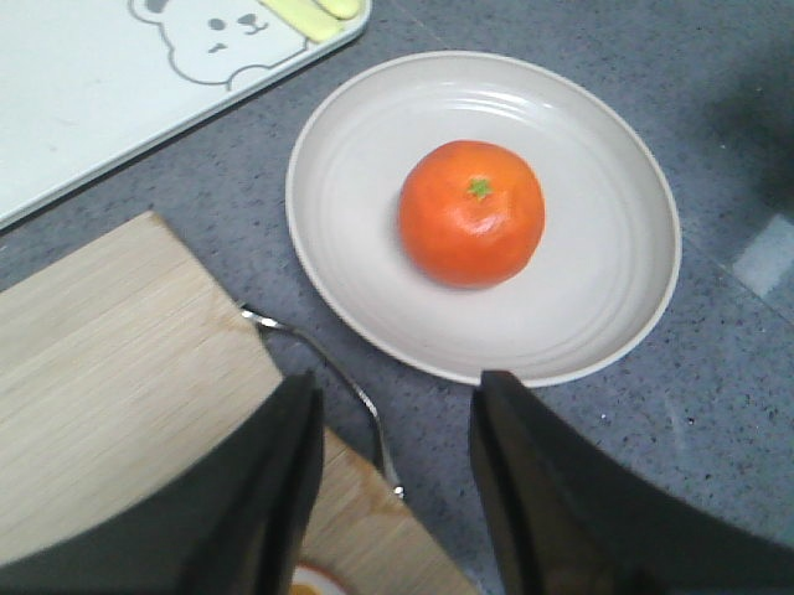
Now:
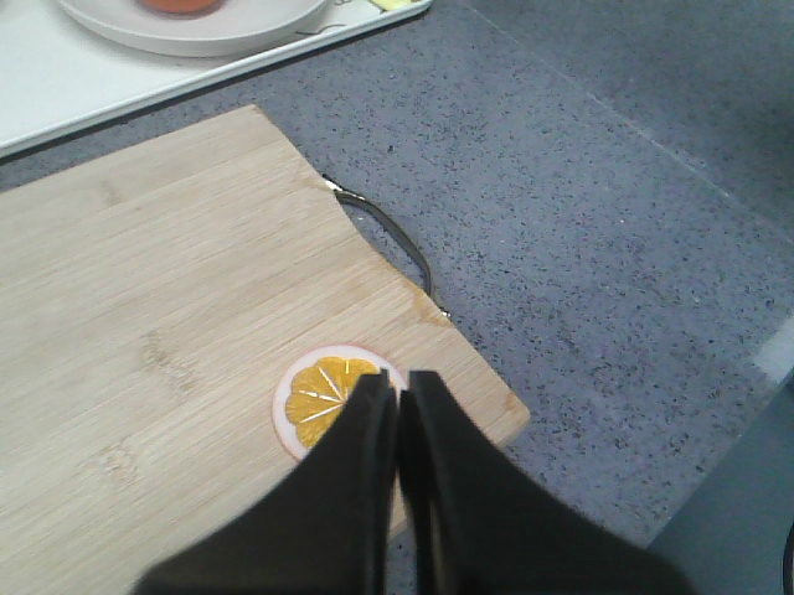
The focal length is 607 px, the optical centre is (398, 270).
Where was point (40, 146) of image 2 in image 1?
out of view
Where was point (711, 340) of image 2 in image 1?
[706, 469]
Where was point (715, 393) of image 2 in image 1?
hidden
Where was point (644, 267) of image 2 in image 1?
[629, 376]
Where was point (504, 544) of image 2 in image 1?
on the gripper
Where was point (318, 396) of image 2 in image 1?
out of view
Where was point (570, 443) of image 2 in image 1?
out of view
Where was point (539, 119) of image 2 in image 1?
hidden
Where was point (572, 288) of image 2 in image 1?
hidden
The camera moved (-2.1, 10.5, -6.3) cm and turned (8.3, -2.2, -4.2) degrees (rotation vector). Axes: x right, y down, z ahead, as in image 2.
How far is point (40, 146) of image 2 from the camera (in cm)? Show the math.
Match in image 1: out of view, so can't triangulate
Depth by eye ≈ 34.2 cm
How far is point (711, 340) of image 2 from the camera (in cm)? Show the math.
Match in image 1: (706, 469)
Lens distortion: small
With the camera's turn undone = (706, 469) rotated by (-8.3, 2.2, 4.2) degrees = (737, 603)
Parallax in y = 603 − 340 = 263 px
Pixels from centre = 603 − 270 = 333 px
Depth = (focal length × move down − pixels from centre × move ahead) ÷ parallax = (607 × 10.5 − 333 × (-6.3)) ÷ 263 = (6373.5 − (-2097.9)) ÷ 263 = 8471.4 ÷ 263 = 32.2 cm
